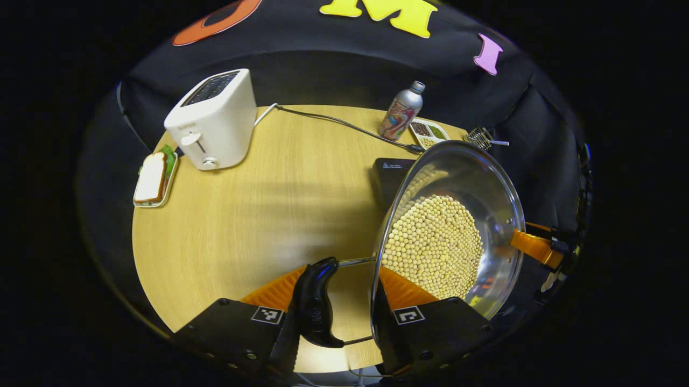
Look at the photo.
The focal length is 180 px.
distance from camera to the table at pixel x=258, y=204:
8.1 inches
distance from camera to point x=452, y=209:
7.8 inches
distance from camera to point x=414, y=209:
7.3 inches
